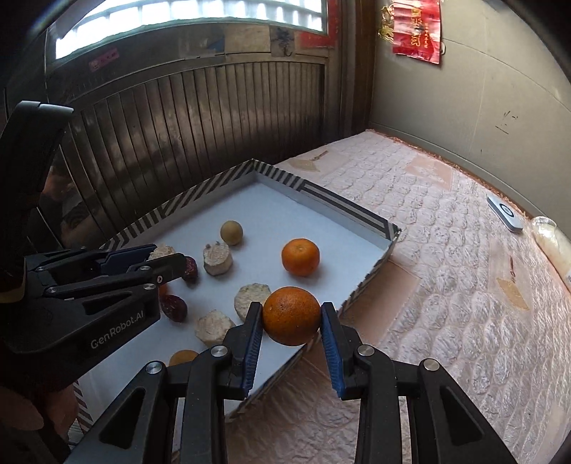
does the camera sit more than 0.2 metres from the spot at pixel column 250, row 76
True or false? True.
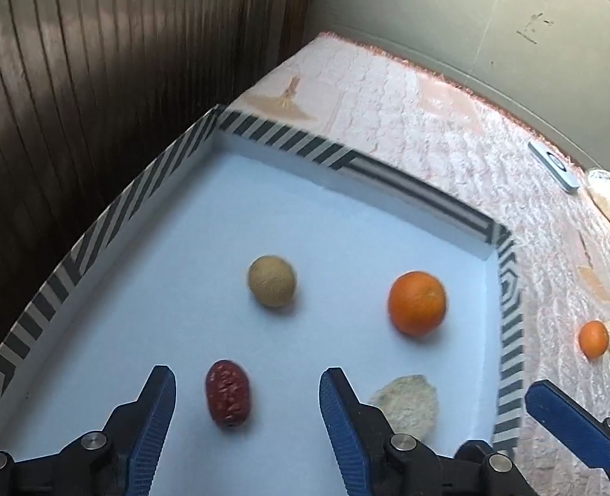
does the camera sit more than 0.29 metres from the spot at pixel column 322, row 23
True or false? True.
